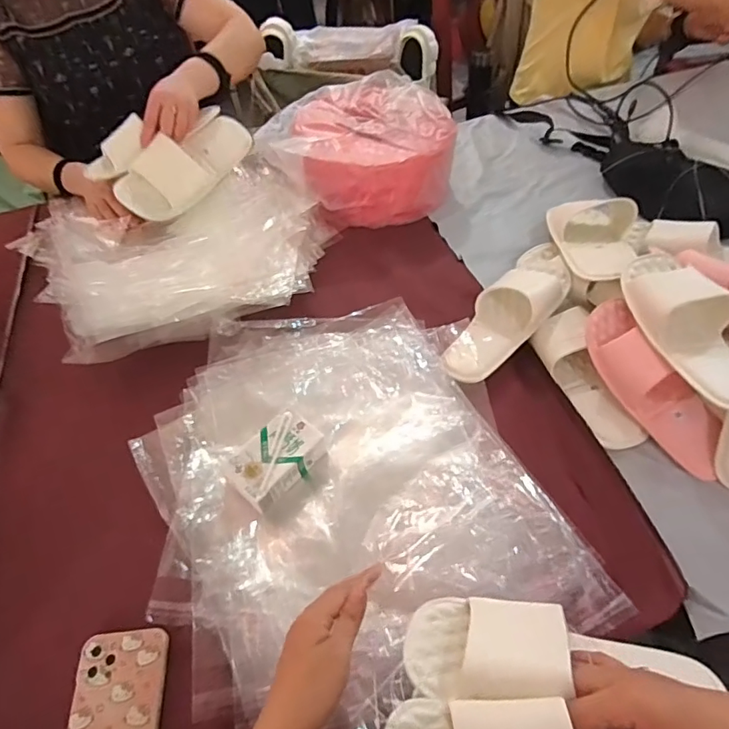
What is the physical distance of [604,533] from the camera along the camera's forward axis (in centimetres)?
52.2

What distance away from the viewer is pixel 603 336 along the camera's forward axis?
0.609m

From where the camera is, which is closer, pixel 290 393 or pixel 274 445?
pixel 274 445

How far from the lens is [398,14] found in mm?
2271

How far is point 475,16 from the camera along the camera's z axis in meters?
1.278

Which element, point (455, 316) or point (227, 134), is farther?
point (227, 134)

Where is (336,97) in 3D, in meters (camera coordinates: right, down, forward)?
(-0.049, -0.472, 0.884)

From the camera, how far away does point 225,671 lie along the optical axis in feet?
1.530

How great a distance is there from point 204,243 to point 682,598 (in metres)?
0.726

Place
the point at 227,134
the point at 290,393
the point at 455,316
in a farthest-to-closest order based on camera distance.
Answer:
the point at 227,134 → the point at 455,316 → the point at 290,393

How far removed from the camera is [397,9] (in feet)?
7.383

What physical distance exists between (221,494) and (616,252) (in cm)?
60.6

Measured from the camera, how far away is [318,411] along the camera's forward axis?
2.040ft

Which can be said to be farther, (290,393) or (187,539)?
(290,393)

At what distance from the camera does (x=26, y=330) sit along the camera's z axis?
2.388 feet

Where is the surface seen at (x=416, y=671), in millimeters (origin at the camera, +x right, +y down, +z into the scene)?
(39, 229, 374)

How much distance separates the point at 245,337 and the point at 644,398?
50.7cm

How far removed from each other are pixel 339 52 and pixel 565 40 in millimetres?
535

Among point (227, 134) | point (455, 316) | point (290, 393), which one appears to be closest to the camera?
point (290, 393)

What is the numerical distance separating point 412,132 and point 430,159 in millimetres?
69

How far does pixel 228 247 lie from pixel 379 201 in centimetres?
25.0

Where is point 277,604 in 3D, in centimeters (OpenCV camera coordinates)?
(-8.5, 23.4, 48.9)

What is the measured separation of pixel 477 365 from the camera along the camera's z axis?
2.110 ft
